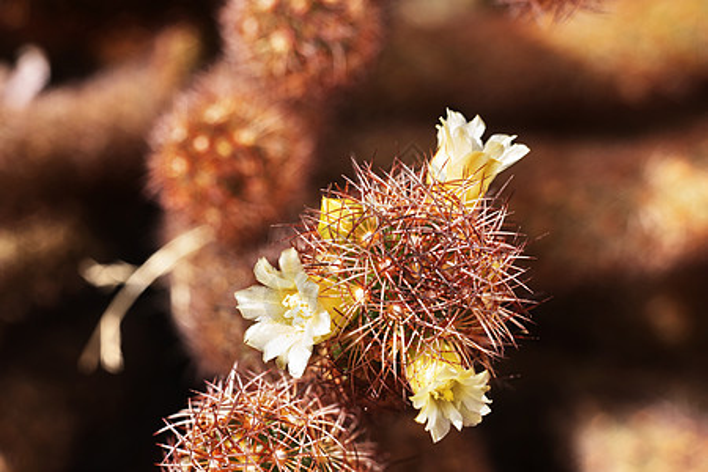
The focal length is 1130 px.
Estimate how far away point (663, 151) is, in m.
0.25
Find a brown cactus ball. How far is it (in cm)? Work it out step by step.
Location: (230, 158)
Edges: (175, 104), (293, 216)
Size in the image = sqrt((293 - 175)^2 + (216 - 104)^2) = 163 px
Physical size ≈ 2.9 cm
Depth = focal length * physical size / size in the image = 1130 * 2.9 / 163 = 20.1 cm
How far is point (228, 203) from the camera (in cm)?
19.7
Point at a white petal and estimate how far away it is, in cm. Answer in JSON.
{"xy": [258, 302], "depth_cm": 13.3}
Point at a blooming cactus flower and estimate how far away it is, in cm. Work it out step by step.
Location: (283, 313)
Edges: (280, 254), (296, 376)
Size in the image = sqrt((296 - 280)^2 + (376 - 254)^2) = 123 px
Physical size ≈ 1.4 cm
Depth = focal length * physical size / size in the image = 1130 * 1.4 / 123 = 12.9 cm
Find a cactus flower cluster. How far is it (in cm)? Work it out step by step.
Location: (403, 280)
Edges: (302, 375), (519, 145)
Size in the image = sqrt((519 - 302)^2 + (375 - 145)^2) = 316 px
Physical size ≈ 3.7 cm
Depth = focal length * physical size / size in the image = 1130 * 3.7 / 316 = 13.2 cm
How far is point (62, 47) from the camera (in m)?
0.27
